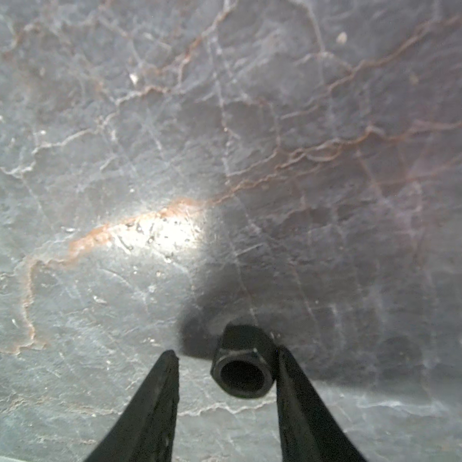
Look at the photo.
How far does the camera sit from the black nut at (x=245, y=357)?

approximately 8.6 cm

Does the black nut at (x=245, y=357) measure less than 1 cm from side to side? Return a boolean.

false

